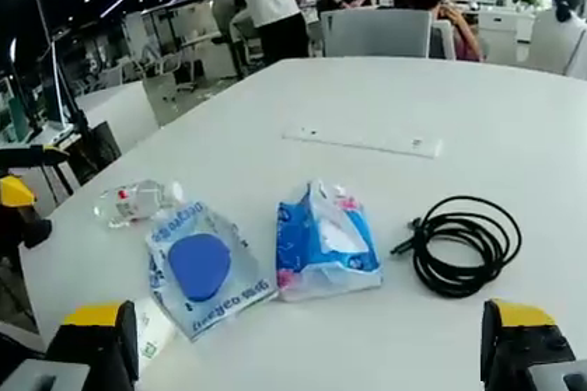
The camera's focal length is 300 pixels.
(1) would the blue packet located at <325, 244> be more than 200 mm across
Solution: No
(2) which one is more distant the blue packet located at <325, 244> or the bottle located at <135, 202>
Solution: The bottle
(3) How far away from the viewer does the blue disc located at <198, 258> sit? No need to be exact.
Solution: 14 in
